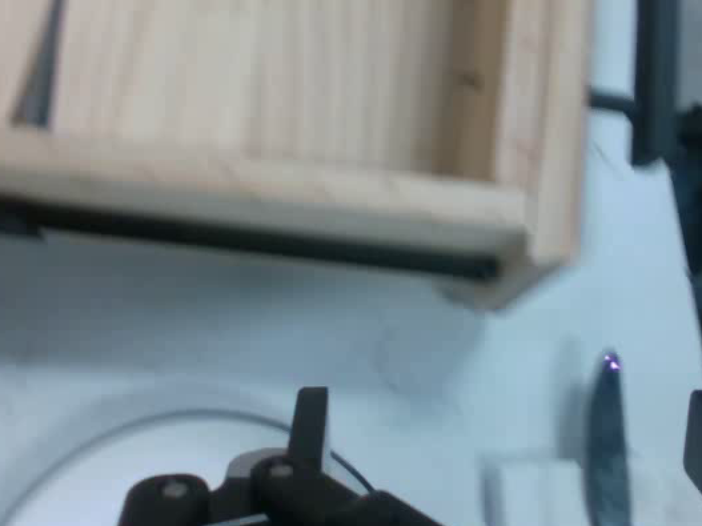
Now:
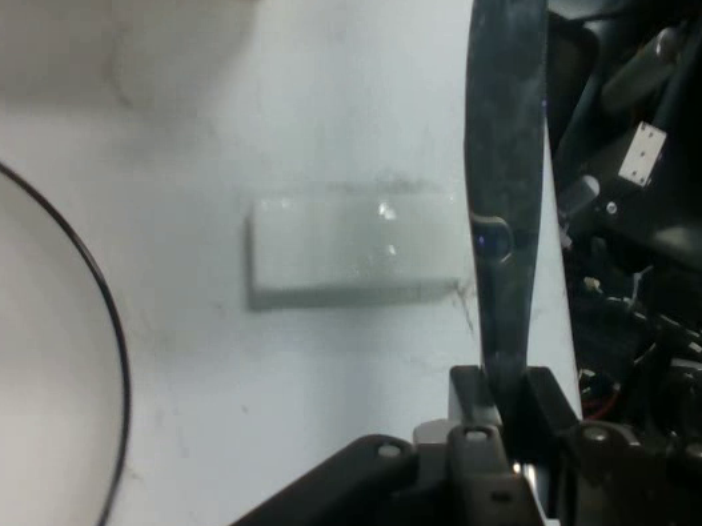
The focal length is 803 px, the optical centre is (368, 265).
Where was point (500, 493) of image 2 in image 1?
on the gripper
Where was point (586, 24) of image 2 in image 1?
hidden
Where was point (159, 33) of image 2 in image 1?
[415, 334]
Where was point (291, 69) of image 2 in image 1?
[512, 358]
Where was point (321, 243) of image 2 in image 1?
[554, 501]
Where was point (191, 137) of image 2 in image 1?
[441, 413]
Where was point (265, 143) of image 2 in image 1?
[497, 416]
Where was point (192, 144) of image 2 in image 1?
[443, 418]
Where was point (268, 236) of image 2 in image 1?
[513, 496]
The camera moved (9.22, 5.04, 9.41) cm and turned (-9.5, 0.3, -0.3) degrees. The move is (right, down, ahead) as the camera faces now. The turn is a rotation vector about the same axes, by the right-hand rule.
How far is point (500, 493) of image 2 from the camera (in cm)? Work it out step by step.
In image 1: it moves with the camera, so can't triangulate
Depth ≈ 11.4 cm
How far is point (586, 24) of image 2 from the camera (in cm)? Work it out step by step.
In image 1: hidden, so can't triangulate
Depth ≈ 68.5 cm
